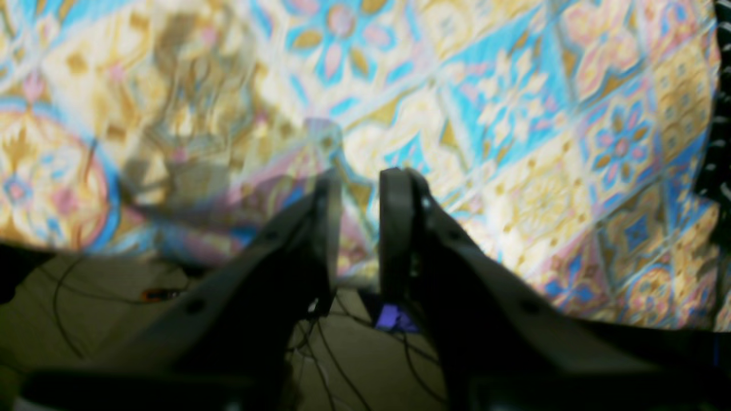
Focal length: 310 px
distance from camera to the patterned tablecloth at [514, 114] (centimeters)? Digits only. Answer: 21
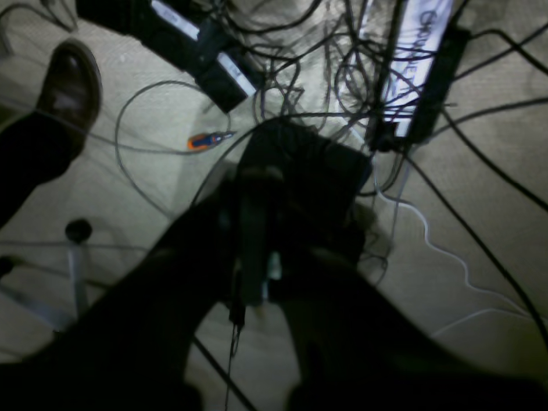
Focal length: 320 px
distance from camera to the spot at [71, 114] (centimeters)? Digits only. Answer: 67
